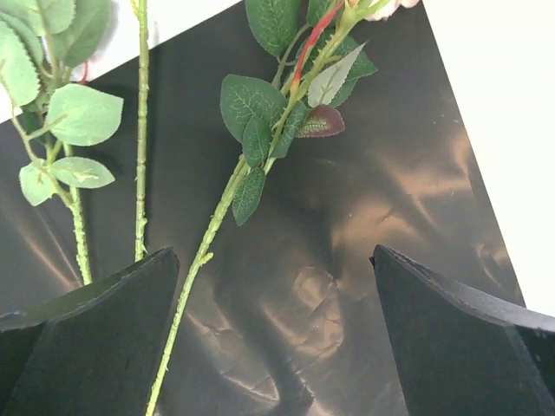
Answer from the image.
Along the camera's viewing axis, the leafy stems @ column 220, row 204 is 8.1 inches out.
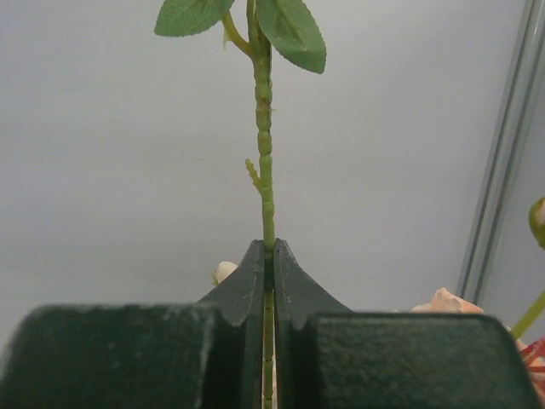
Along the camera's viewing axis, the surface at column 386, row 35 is 18.3 inches out.
